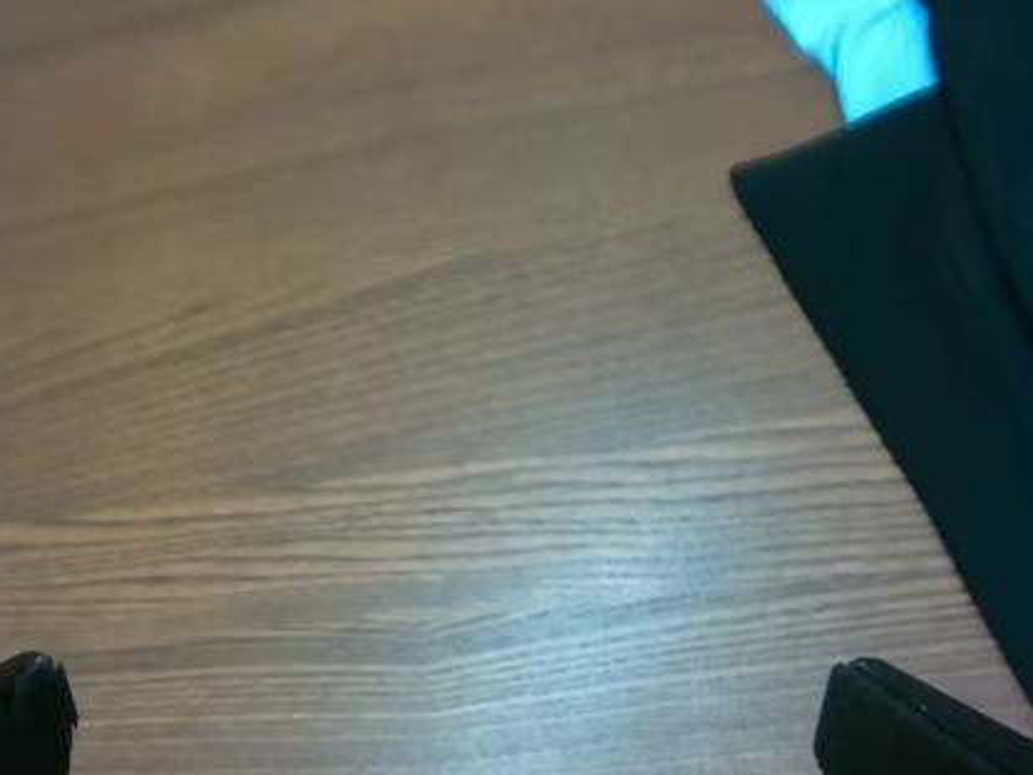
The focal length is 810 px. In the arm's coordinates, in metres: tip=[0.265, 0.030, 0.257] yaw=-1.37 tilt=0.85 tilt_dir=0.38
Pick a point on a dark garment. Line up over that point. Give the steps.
Dark garment: pixel (1001, 229)
Spot straight below the gripper: (576, 735)
Error right in the picture ≈ 0.203 m
Error up in the picture ≈ 0.211 m
Picture right, in the arm's axes = (cos(yaw), sin(yaw)) = (cos(-1.37), sin(-1.37)) = (0.199, -0.980)
Picture up, in the arm's axes = (-sin(yaw), cos(yaw)) = (0.980, 0.199)
Move = error right * picture right + error up * picture up = 0.203 * (0.199, -0.980) + 0.211 * (0.980, 0.199) = (0.247, -0.157) m
Goal = tip + move = (0.265, 0.030) + (0.247, -0.157) = (0.512, -0.127) m
Length of the move = sqrt(0.247^2 + (-0.157)^2) = 0.293 m
Lined up to begin with (within 0.02 m)? 0.293 >= 0.02, so no
